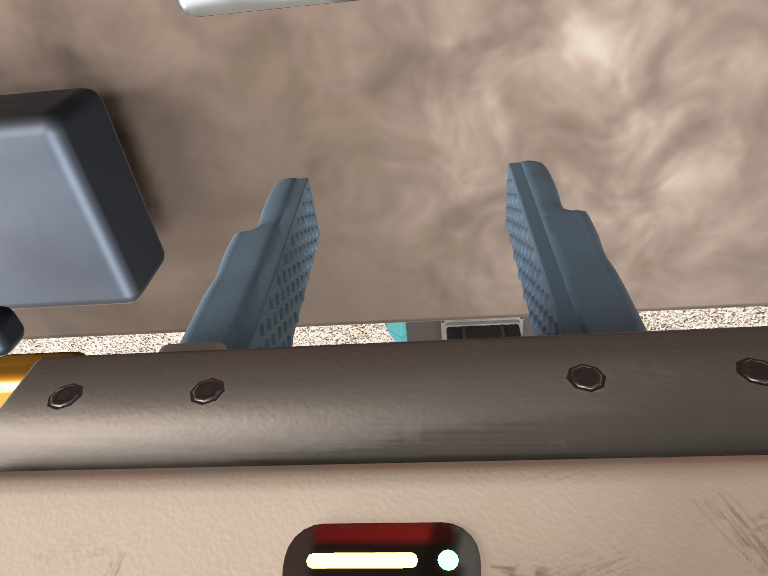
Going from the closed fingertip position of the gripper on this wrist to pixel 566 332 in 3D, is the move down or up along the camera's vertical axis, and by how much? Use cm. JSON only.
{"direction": "down", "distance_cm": 3.4}

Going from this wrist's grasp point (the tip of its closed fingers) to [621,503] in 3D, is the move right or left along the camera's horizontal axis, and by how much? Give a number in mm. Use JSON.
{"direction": "right", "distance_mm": 17}

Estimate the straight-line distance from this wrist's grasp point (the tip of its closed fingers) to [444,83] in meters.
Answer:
0.222

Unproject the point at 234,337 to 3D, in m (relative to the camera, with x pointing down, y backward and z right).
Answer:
(0.009, -0.103, -0.028)

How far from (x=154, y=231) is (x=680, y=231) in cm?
38.5

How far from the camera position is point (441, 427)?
0.066 metres

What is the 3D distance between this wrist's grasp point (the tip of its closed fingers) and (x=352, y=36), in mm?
222

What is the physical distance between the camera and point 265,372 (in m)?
0.077

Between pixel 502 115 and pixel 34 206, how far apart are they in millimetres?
294

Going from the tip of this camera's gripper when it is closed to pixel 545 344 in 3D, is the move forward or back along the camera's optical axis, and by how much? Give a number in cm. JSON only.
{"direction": "back", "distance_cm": 8.6}

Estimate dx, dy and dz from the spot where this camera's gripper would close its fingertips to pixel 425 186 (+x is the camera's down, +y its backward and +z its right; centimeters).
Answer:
(-4.8, -23.7, 2.3)

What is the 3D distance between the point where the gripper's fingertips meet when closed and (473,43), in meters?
0.222

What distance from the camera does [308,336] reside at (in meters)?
1.650

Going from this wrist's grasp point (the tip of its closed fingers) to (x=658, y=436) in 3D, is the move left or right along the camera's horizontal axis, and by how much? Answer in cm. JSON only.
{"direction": "right", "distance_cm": 2.4}

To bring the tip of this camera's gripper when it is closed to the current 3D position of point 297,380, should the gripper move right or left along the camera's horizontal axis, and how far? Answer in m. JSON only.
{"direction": "left", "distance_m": 0.019}

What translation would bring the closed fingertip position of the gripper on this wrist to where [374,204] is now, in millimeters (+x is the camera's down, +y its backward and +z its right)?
(-37, -248, -15)

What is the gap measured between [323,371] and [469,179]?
0.337 meters

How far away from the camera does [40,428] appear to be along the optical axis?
0.073 meters

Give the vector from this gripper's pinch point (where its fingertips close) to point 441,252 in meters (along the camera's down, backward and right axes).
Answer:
(-0.002, -0.271, 0.038)

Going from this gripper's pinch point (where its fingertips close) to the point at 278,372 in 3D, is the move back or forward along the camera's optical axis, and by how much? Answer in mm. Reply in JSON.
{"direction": "back", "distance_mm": 85}
